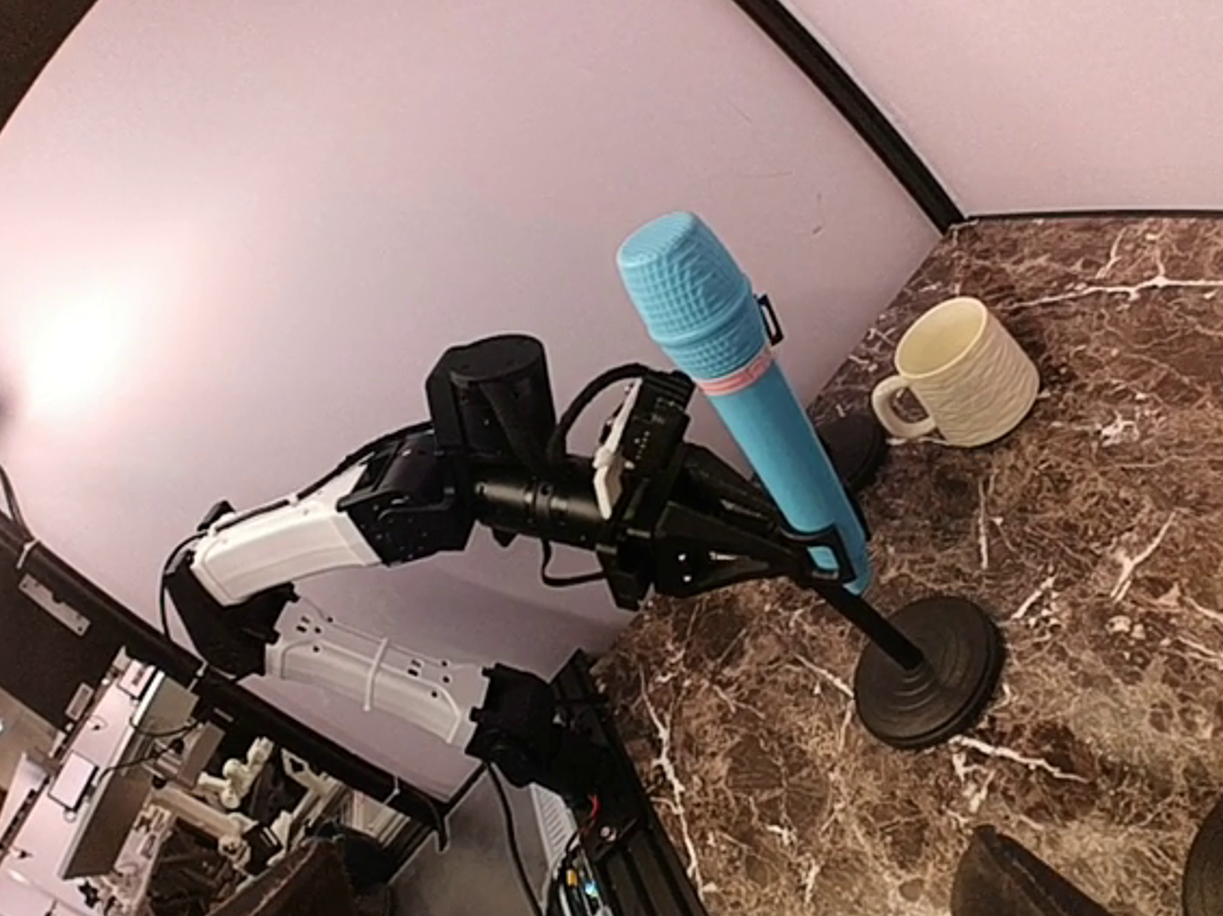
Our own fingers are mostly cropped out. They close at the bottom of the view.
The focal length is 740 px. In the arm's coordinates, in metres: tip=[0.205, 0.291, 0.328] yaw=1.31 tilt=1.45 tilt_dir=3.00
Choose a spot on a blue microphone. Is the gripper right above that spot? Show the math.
Blue microphone: pixel (740, 392)
Spot straight below the gripper: below the image
Error right in the image: about 0.001 m
Error up in the image: about 0.225 m
Image right, in the arm's axes = (cos(yaw), sin(yaw)) = (cos(1.31), sin(1.31)) = (0.258, 0.966)
Image up, in the arm's axes = (-sin(yaw), cos(yaw)) = (-0.966, 0.258)
Move = error right * image right + error up * image up = 0.001 * (0.258, 0.966) + 0.225 * (-0.966, 0.258) = (-0.217, 0.059) m
Target = tip + move = (0.205, 0.291) + (-0.217, 0.059) = (-0.012, 0.350) m
Length of the move = sqrt((-0.217)^2 + 0.059^2) = 0.225 m
Lined up (within 0.02 m)? 0.225 >= 0.02, so no
